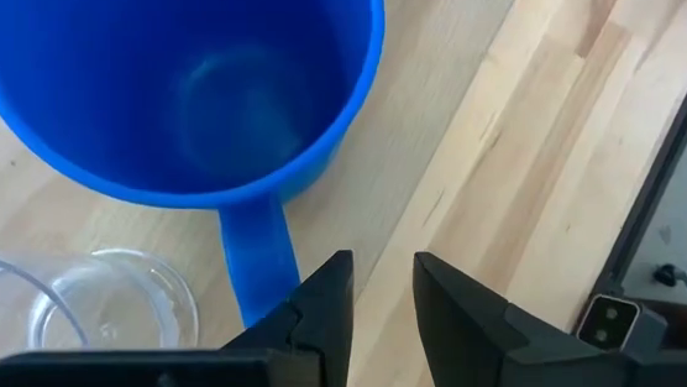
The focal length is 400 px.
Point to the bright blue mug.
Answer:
[184,83]

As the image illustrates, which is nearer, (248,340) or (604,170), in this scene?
(248,340)

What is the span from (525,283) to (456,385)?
0.30 meters

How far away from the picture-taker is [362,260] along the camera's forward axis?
32.5 centimetres

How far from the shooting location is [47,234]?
0.30 meters

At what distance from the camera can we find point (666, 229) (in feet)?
4.14

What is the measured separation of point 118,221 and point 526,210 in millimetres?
335

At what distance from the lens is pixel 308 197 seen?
1.063ft

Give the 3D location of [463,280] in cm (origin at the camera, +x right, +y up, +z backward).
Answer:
(2.5, -1.8, -8.4)

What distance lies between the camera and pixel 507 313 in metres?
0.07

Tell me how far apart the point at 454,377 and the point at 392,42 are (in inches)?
12.55

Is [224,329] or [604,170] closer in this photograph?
[224,329]

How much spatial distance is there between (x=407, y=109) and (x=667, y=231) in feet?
4.48

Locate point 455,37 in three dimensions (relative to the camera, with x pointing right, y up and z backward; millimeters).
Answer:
(99, 138, -354)

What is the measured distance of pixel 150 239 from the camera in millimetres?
309

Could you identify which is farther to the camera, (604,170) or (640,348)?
(604,170)

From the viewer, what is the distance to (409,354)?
322 mm

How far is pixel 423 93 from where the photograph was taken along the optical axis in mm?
345
